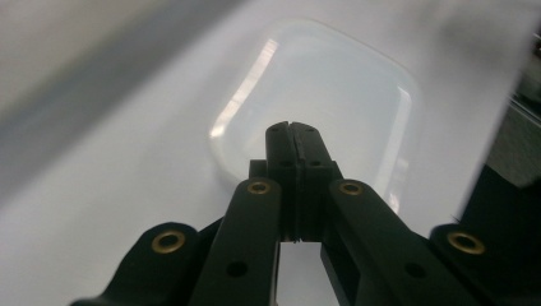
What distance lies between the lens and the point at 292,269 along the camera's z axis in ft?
0.630

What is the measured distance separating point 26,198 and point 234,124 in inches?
5.71

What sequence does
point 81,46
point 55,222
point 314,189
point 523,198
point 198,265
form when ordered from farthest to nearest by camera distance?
point 523,198
point 81,46
point 55,222
point 314,189
point 198,265

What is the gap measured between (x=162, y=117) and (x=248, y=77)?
7.8cm

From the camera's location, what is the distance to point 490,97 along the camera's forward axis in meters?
0.284

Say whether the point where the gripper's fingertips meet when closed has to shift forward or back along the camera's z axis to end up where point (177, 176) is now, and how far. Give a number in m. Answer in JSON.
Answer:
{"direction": "forward", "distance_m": 0.091}

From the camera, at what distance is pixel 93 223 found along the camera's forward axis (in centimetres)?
17.9

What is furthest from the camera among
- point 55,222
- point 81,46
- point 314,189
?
point 81,46

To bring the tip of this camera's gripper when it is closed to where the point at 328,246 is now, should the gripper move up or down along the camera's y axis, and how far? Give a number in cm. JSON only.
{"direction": "down", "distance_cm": 3.3}

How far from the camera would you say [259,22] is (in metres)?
0.259

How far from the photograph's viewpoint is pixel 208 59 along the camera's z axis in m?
0.236

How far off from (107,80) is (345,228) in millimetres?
219

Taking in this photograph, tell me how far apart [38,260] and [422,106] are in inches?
12.60

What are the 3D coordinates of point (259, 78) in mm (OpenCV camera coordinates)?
(-9, -65, 239)

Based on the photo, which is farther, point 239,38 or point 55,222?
point 239,38

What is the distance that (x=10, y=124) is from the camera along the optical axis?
190 millimetres

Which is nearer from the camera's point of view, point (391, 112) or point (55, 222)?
point (55, 222)

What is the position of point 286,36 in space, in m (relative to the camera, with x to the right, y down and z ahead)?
(0.015, -0.110, 0.259)

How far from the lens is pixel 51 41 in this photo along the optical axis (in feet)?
0.660

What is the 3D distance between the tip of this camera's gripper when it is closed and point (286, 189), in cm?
2.6

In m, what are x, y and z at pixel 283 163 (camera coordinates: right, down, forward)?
(0.004, 0.003, 0.091)

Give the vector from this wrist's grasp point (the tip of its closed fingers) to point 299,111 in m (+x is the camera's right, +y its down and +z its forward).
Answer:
(0.020, -0.031, 0.127)

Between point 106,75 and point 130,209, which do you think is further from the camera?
point 106,75

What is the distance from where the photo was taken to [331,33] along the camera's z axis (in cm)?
27.1

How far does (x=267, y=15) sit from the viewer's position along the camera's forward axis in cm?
26.4

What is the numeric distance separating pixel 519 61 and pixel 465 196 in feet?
0.639

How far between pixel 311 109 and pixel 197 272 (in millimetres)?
196
